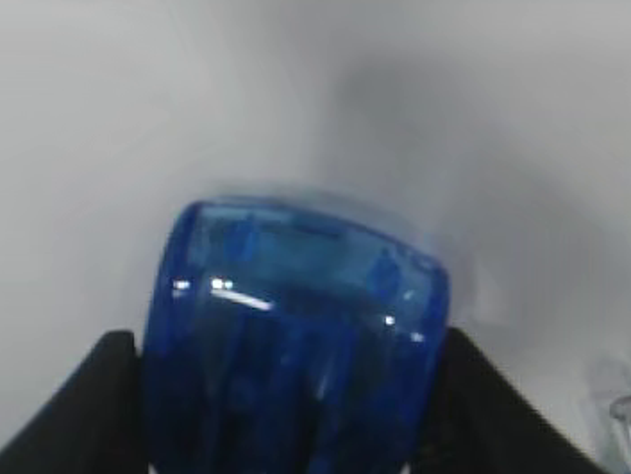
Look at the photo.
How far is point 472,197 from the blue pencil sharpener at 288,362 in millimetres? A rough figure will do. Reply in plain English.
Just about 34 millimetres.
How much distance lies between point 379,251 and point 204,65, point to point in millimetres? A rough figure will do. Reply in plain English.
approx 35 millimetres
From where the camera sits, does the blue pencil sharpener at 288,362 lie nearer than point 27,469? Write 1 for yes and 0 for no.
0
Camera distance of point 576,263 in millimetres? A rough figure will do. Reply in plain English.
Close to 120 millimetres.
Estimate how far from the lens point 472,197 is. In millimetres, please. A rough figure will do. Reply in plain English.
119 millimetres, roughly.
